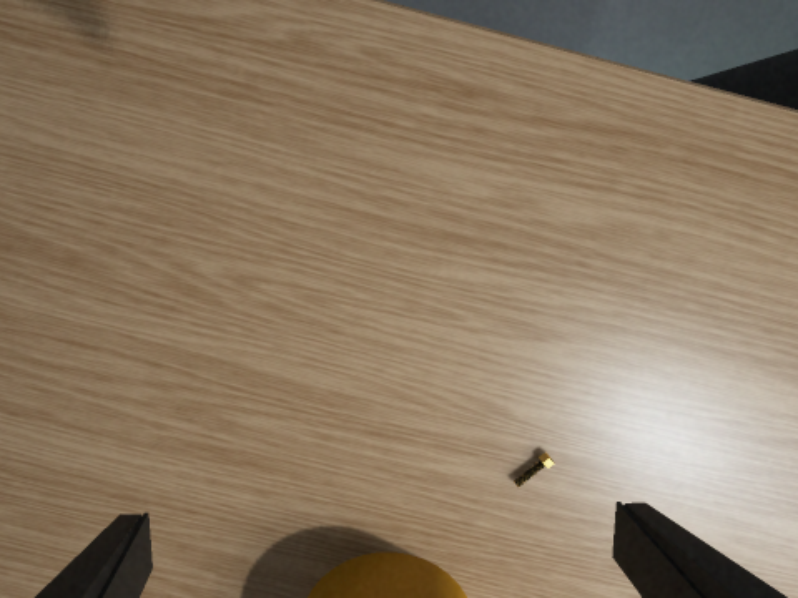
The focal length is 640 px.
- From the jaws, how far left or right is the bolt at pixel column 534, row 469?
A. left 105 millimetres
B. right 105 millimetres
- B
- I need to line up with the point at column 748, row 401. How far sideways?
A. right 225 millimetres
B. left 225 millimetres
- A
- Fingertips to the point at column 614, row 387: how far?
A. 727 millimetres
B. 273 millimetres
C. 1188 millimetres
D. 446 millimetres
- B
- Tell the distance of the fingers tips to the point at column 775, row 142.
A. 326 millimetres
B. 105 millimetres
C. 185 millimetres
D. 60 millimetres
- A
